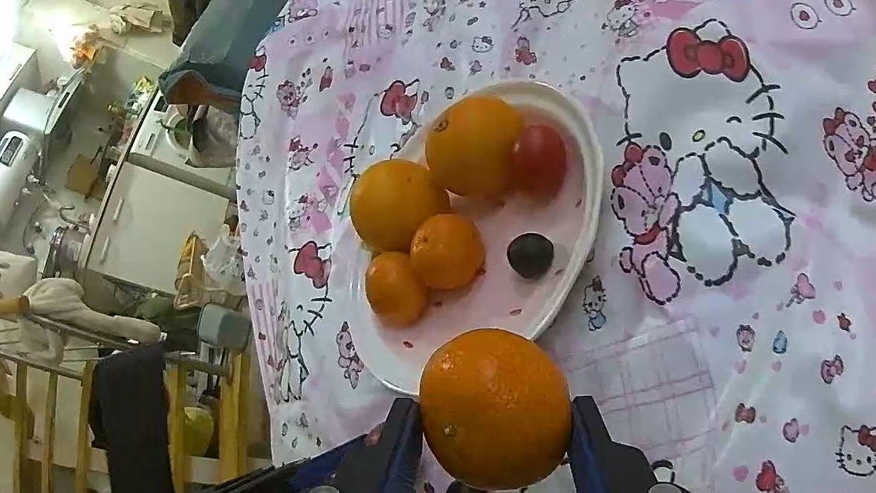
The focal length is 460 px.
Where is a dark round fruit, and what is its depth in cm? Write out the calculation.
Location: (530, 253)
Opposite edges: (512, 239), (547, 268)
Apparent size = sqrt((547 - 512)^2 + (268 - 239)^2) = 45 px
True size ≈ 2.3 cm
Distance from the camera = focal length * true size / apparent size = 460 * 2.3 / 45 = 23.5 cm
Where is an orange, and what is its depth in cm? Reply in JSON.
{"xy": [493, 395], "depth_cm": 10.7}
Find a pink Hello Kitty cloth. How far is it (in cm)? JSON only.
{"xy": [828, 29], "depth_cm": 14.4}
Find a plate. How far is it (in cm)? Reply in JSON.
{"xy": [501, 300], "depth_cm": 25.0}
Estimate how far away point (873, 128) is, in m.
0.133
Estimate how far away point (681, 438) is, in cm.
16.0
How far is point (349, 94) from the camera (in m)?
0.423
